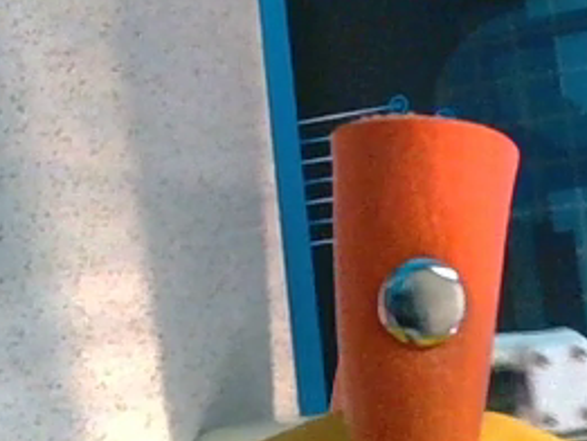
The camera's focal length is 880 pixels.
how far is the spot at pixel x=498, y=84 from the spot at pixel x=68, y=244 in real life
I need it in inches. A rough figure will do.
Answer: Approximately 16 in.
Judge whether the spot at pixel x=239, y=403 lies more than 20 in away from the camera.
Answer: yes
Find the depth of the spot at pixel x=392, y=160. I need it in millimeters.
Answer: 66 mm.
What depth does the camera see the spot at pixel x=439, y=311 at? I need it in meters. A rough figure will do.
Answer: 0.06 m.
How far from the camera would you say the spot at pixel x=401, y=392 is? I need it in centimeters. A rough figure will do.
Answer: Somewhere near 6 cm.
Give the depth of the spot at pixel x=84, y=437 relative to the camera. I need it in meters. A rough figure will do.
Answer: It's about 0.48 m away.
